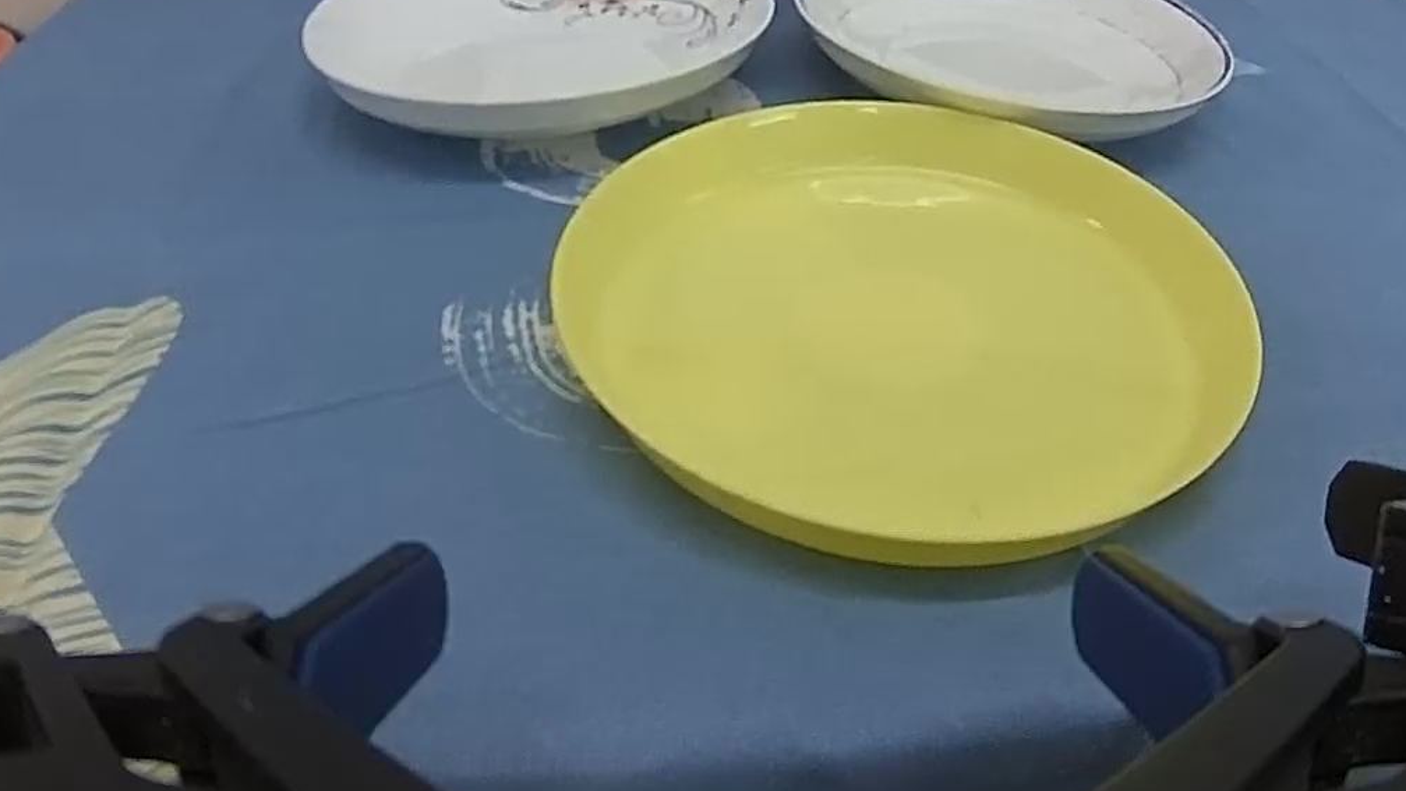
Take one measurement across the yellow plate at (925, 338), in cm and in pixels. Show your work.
Actual size ≈ 17.8 cm
Edges: (553, 281), (1257, 387)
Size in pixels = √((1257 - 553)² + (387 - 281)²) = 712 px
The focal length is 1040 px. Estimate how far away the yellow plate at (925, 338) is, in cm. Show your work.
Depth = focal length × actual size / size in pixels = 1040 × 17.8 / 712 = 26.0 cm
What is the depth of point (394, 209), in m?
0.314
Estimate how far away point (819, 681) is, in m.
0.190
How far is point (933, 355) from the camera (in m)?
0.266
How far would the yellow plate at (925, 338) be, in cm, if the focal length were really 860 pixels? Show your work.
Depth = focal length × actual size / size in pixels = 860 × 17.8 / 712 = 21.5 cm
